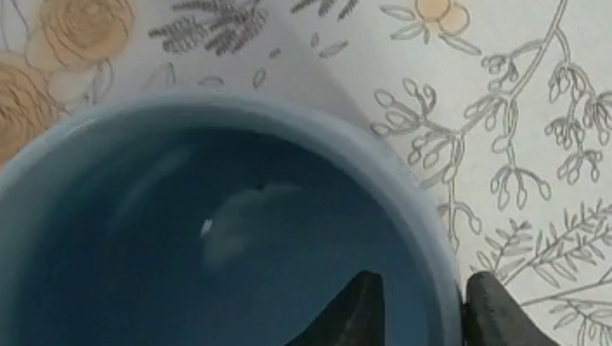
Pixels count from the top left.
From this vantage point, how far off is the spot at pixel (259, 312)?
The camera is 18.9 centimeters from the spot at pixel (259, 312).

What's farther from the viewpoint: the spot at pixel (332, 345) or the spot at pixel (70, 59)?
That would be the spot at pixel (70, 59).

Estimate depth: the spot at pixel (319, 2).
I'd say 23.2 centimeters.

